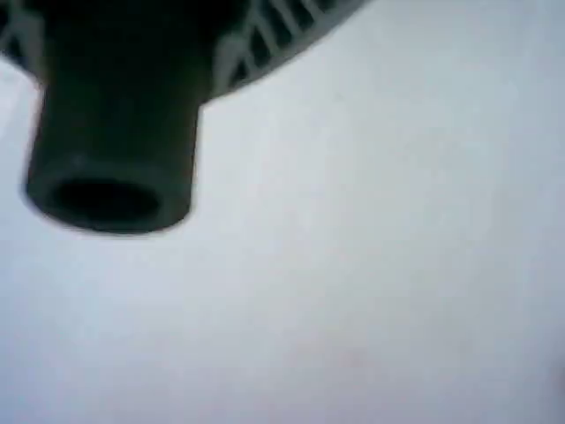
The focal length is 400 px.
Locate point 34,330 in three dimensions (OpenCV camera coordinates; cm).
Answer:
(-17.3, 8.0, 26.9)

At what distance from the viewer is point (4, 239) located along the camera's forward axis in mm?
261

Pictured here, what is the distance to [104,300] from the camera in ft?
0.87

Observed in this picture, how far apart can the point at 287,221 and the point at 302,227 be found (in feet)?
0.04

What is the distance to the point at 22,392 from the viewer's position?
0.900 ft

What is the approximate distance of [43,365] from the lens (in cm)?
27.2

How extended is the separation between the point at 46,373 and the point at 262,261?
0.17 m

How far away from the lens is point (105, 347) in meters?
0.27

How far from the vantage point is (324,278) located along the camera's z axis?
0.27 m

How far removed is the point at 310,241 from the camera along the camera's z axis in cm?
26.2

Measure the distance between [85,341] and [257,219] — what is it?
14.3cm

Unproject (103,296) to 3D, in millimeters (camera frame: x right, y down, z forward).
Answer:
(-125, 56, 266)

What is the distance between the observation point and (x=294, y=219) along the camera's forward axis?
26.0cm
